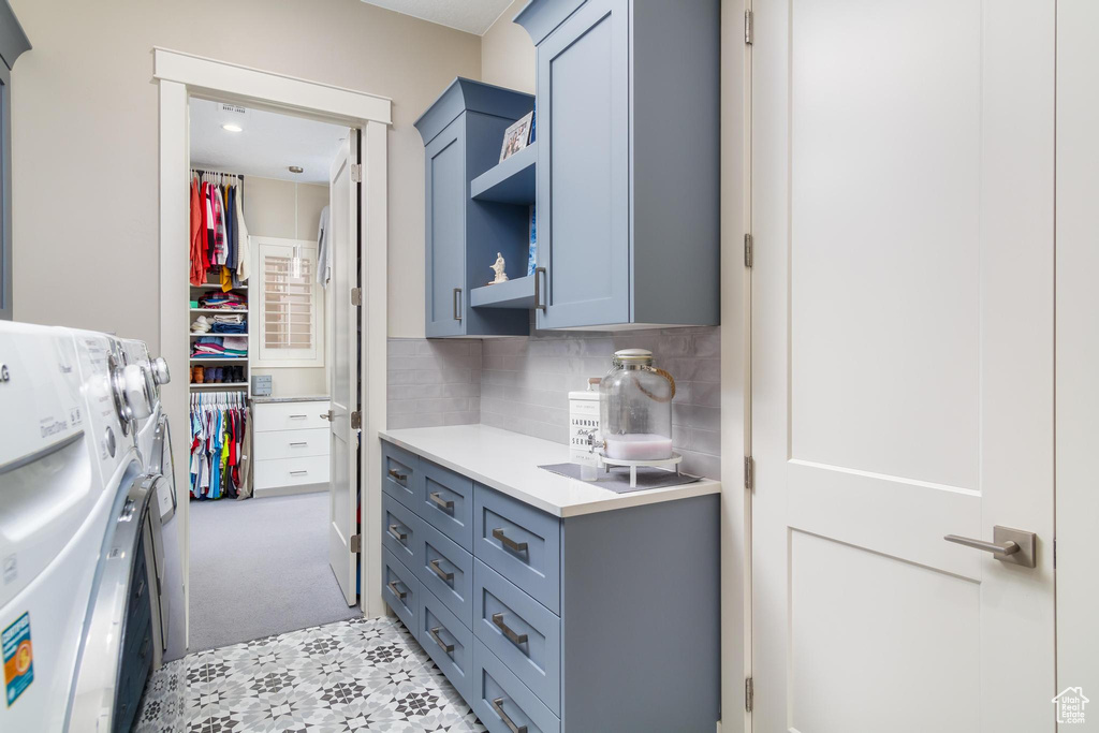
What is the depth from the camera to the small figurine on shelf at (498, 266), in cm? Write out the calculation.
Edge pixels: (498, 252), (504, 282)
True span across the view ≈ 12.7 cm
Apparent span = √((504 − 498)² + (282 − 252)²) = 31 px
Focal length ≈ 590 px
Depth = focal length × true span / apparent span = 590 × 12.7 / 31 = 241.7 cm
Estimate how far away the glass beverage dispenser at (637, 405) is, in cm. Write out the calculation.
Edge pixels: (637, 349), (637, 462)
True span across the view ≈ 33.9 cm
Apparent span = 462 − 349 = 113 px
Depth = focal length × true span / apparent span = 590 × 33.9 / 113 = 177.0 cm
